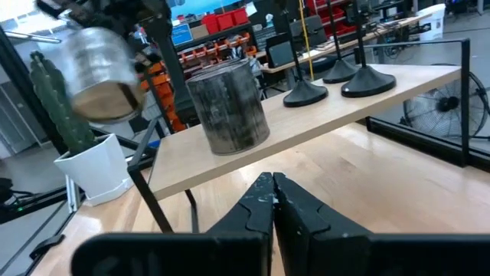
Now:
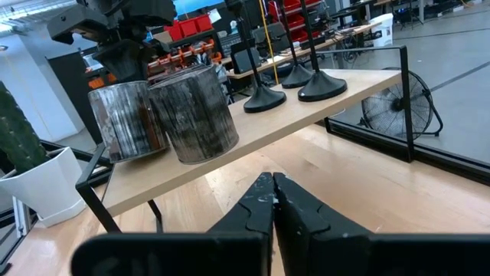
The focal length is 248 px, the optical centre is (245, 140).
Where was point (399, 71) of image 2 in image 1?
[458, 67]
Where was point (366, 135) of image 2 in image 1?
[412, 135]
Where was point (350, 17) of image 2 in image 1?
[394, 9]
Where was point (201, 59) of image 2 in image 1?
[236, 52]
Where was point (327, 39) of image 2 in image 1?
[368, 33]
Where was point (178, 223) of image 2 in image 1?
[212, 211]
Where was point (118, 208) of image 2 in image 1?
[162, 193]
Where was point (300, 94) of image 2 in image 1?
[344, 90]
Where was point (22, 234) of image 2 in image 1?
[73, 210]
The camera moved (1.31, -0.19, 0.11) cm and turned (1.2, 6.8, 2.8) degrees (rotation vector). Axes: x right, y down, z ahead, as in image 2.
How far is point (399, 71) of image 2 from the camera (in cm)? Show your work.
Match in image 1: (458, 67)
Lens distortion: small
With the camera's turn undone = (458, 67) rotated by (-1.2, -6.8, -2.8) degrees = (407, 70)
Disparity in x = 407 - 399 = 8 px, too small to triangulate
Depth ~ 33.5 cm
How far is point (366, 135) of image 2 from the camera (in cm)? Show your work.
Match in image 1: (412, 135)
Lens distortion: small
With the camera's turn undone = (412, 135) rotated by (-1.2, -6.8, -2.8) degrees = (372, 133)
Disparity in x = 372 - 366 = 6 px, too small to triangulate
Depth ~ 47.6 cm
